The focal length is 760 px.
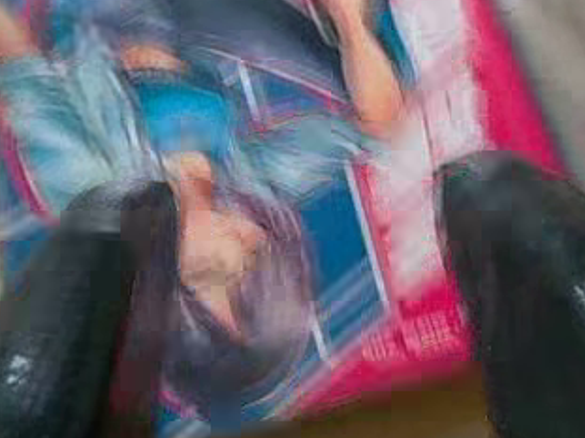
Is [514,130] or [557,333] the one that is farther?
[514,130]

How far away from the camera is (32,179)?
21.0 centimetres

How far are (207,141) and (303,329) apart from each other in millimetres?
56

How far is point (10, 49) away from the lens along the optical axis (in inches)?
8.95

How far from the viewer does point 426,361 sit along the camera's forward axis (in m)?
0.173

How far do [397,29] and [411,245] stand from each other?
2.29 inches

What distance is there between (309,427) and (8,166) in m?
0.110

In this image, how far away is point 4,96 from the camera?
223 millimetres

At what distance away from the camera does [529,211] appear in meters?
0.080

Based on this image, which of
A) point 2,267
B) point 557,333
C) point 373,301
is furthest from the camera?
point 2,267

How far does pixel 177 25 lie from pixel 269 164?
52 mm

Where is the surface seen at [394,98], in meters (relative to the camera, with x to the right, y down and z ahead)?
(0.026, -0.030, 0.190)

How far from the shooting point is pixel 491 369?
0.091m

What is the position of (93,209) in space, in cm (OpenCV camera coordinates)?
(-2.2, -0.1, 8.5)

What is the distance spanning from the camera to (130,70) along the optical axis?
0.212 meters

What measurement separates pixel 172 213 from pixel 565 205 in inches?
2.00

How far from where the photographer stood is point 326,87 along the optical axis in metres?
0.196

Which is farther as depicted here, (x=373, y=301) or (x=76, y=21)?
(x=76, y=21)

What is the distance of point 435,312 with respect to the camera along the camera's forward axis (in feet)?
0.570

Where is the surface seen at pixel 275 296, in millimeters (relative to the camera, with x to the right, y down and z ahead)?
(-4, 19, 185)

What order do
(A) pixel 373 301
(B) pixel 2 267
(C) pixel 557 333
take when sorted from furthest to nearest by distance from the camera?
(B) pixel 2 267 → (A) pixel 373 301 → (C) pixel 557 333

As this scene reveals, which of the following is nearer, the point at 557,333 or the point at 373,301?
the point at 557,333

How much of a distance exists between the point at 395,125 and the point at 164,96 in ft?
0.214
